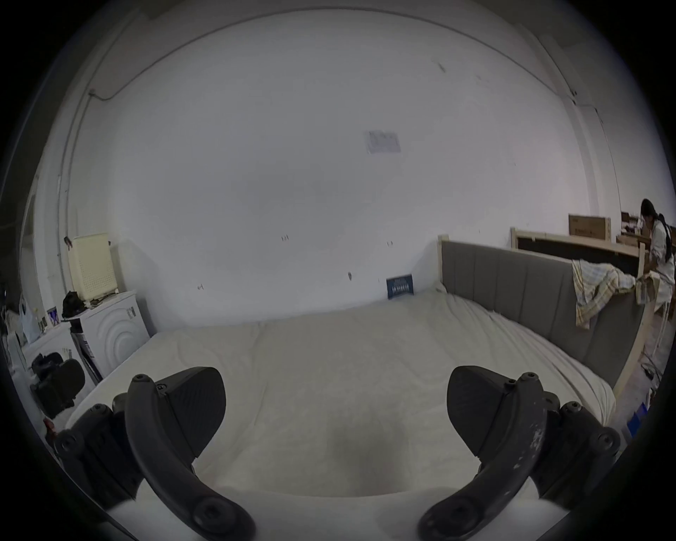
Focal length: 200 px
Guess how far point 288,231 is from the lens. Tell me briefly. Point 288,231 is at a depth of 111 centimetres.
Guess how far point 249,307 is from the lens. Tell me briefly. Point 249,307 is at a depth of 116 centimetres.
Guess how far point 475,166 is from the lens. Tell me briefly. Point 475,166 is at a depth of 113 centimetres.
Guess how far point 202,290 is from the lens. Tell me briefly. Point 202,290 is at a depth of 111 centimetres.
